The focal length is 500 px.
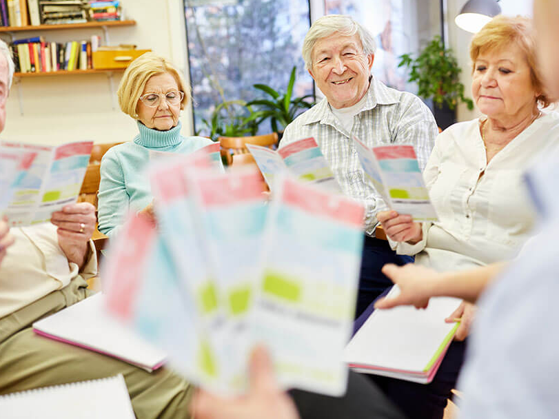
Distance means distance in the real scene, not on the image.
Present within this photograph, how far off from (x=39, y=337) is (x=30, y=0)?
4.33 meters

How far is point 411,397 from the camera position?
4.11 ft

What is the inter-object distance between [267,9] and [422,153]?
3.74m

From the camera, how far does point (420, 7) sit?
5041 mm

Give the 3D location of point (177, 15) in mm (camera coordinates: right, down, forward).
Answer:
(-1006, -1915, 4985)

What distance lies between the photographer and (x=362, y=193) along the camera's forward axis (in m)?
1.98

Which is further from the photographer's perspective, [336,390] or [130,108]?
[130,108]

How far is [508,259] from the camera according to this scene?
1.40 meters

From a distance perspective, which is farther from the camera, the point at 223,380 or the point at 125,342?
the point at 125,342

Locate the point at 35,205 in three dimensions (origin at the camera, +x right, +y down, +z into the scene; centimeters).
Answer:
(-52, -1, 109)

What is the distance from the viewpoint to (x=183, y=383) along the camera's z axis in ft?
3.90

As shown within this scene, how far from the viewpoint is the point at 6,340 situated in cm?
124

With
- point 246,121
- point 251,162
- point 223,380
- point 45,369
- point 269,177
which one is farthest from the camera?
point 246,121

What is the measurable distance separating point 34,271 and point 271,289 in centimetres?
98

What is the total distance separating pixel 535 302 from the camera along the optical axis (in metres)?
0.42

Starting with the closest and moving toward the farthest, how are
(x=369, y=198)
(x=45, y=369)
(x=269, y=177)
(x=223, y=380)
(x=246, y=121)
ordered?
(x=223, y=380) → (x=45, y=369) → (x=269, y=177) → (x=369, y=198) → (x=246, y=121)

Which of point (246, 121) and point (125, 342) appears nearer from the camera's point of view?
point (125, 342)

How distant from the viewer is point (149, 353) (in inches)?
46.1

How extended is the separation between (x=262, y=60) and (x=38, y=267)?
431 cm

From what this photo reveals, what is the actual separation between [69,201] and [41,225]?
30cm

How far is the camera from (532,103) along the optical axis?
1.49m

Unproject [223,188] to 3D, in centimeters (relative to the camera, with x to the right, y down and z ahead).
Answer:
(-6, -2, 56)

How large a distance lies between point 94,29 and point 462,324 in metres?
4.69
